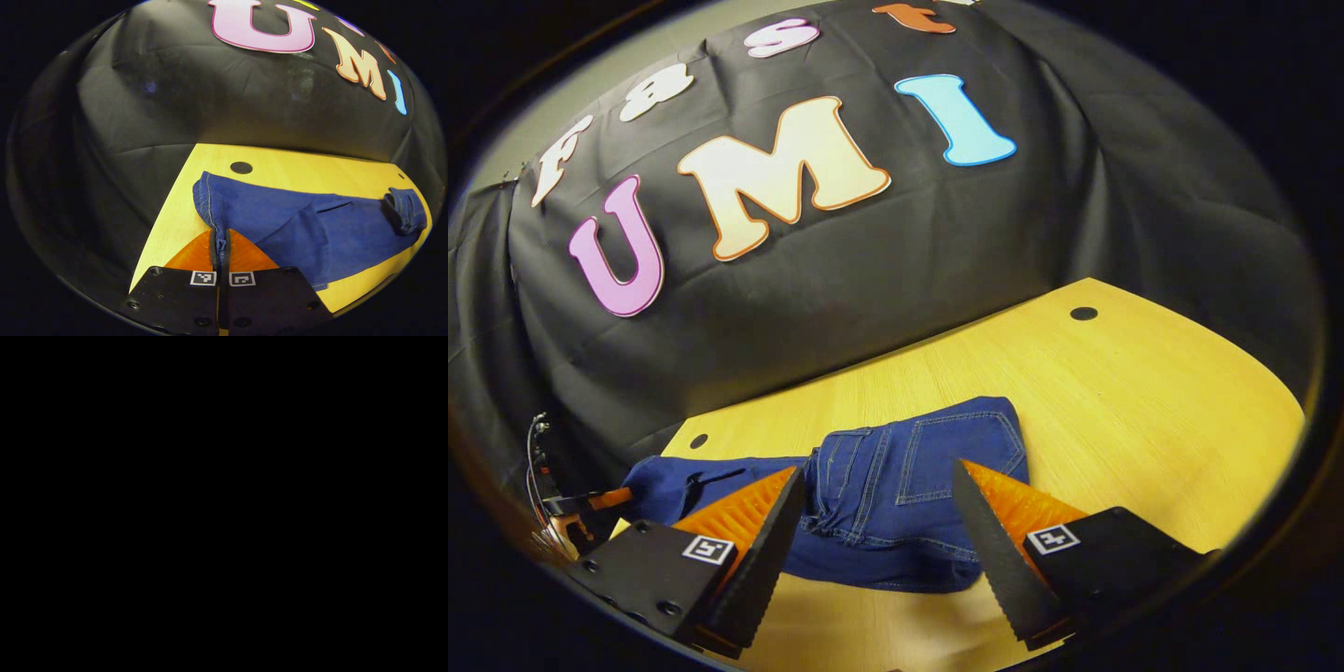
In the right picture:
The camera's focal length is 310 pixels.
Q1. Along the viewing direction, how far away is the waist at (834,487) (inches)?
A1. 10.5 inches

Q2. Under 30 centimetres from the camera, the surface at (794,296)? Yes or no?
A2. No

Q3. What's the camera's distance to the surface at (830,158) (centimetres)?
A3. 46.5 centimetres

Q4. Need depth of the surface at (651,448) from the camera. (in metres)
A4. 0.595 metres

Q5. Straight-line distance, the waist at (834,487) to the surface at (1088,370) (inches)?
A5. 15.4 inches

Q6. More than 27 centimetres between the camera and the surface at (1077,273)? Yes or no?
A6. Yes

